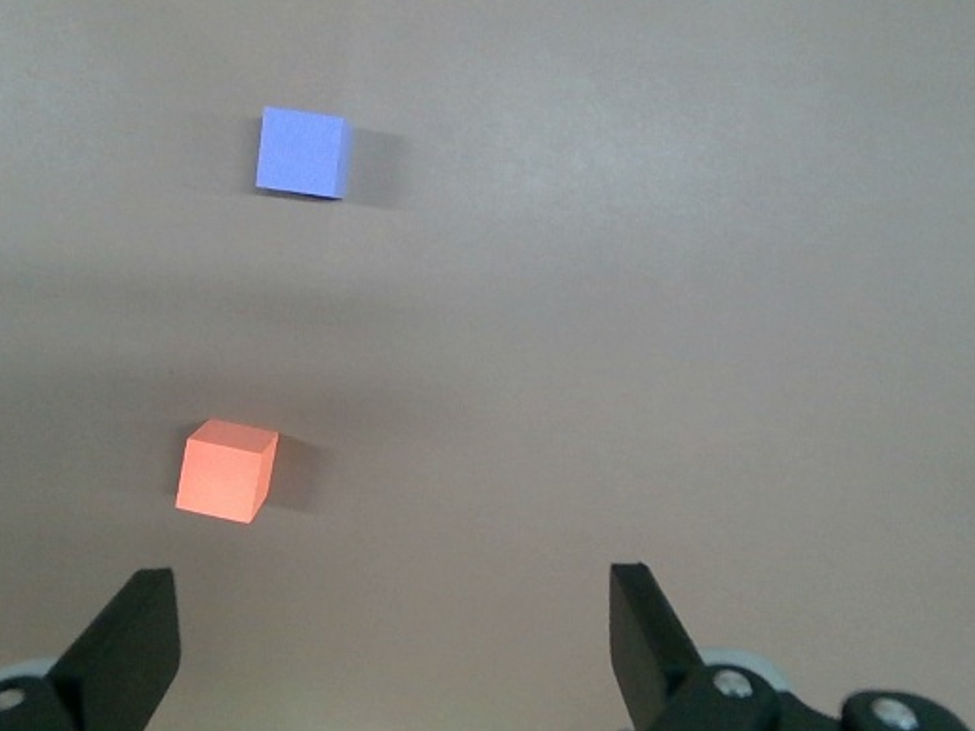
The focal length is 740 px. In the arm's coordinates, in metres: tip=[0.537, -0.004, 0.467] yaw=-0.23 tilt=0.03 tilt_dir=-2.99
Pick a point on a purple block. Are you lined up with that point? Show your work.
Purple block: pixel (301, 151)
Spot straight below the gripper: (439, 312)
Offset right in the image: about -0.101 m
Offset up in the image: about 0.130 m
Image right, in the arm's axes = (cos(yaw), sin(yaw)) = (cos(-0.23), sin(-0.23)) = (0.974, -0.228)
Image up, in the arm's axes = (-sin(yaw), cos(yaw)) = (0.228, 0.974)
Move = offset right * image right + offset up * image up = -0.101 * (0.974, -0.228) + 0.130 * (0.228, 0.974) = (-0.069, 0.150) m
Target = tip + move = (0.537, -0.004) + (-0.069, 0.150) = (0.468, 0.146) m
Length of the move = sqrt((-0.069)^2 + 0.150^2) = 0.165 m
Lined up (within 0.02 m)? 0.165 >= 0.02, so no
